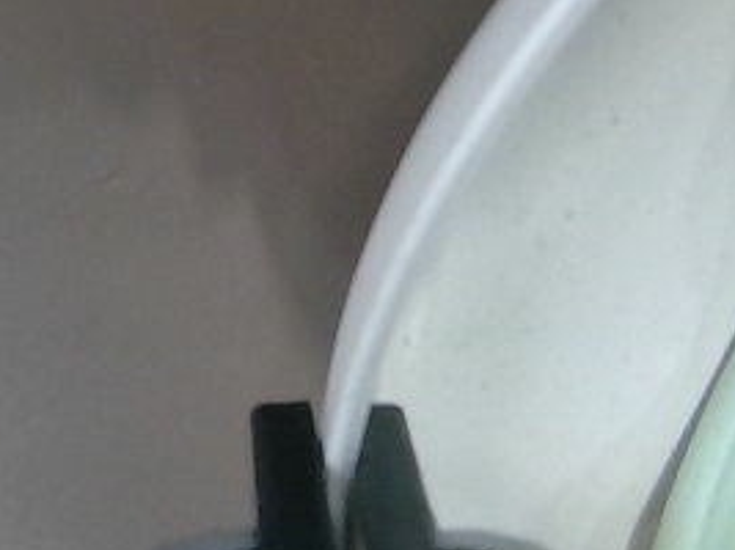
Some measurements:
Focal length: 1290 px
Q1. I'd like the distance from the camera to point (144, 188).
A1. 19.2 centimeters

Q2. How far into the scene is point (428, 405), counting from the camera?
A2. 17.2 centimeters

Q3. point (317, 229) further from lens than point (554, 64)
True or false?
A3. true

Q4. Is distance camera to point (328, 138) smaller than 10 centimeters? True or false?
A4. false

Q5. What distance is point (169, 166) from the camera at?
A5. 19.2 centimeters

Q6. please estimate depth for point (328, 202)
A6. 20.7 centimeters

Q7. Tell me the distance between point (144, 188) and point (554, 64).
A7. 7.1 centimeters

